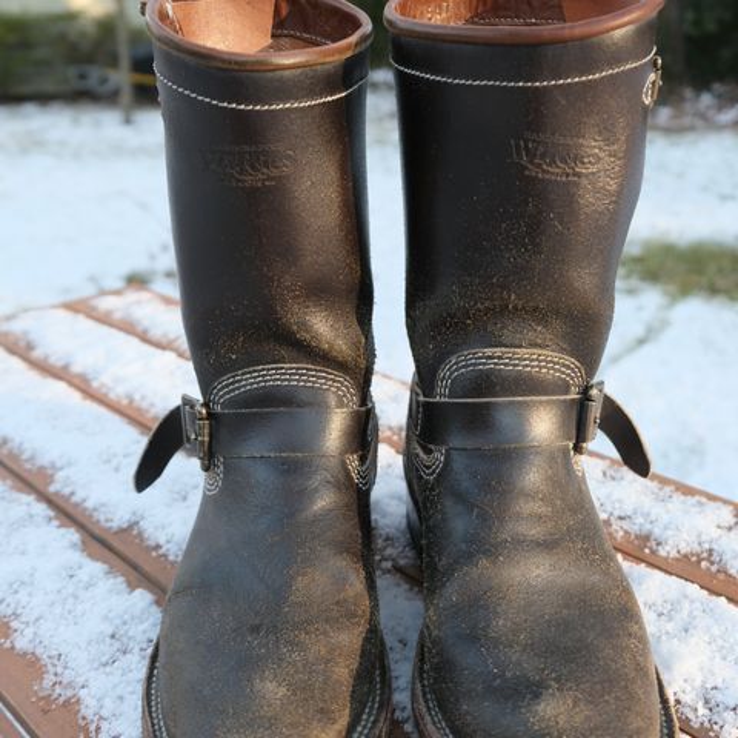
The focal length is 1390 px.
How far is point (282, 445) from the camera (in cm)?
71.8
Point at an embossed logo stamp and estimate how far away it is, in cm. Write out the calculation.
Location: (561, 157)
Endpoints: (512, 152), (614, 160)
Size in pixels = √((614 − 512)² + (160 − 152)²) = 102 px
True size ≈ 4.9 cm
Depth = focal length × true size ÷ size in pixels = 1390 × 4.9 ÷ 102 = 66.8 cm
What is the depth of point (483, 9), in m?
0.74
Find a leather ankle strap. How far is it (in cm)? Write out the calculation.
Location: (254, 435)
Endpoints: (146, 445), (374, 423)
Size in pixels = √((374 − 146)² + (445 − 423)²) = 229 px
True size ≈ 11.9 cm
Depth = focal length × true size ÷ size in pixels = 1390 × 11.9 ÷ 229 = 72.2 cm
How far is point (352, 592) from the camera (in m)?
0.70
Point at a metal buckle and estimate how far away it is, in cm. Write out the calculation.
Location: (197, 429)
Endpoints: (188, 395), (206, 471)
Size in pixels = √((206 − 188)² + (471 − 395)²) = 78 px
True size ≈ 4.1 cm
Depth = focal length × true size ÷ size in pixels = 1390 × 4.1 ÷ 78 = 73.1 cm
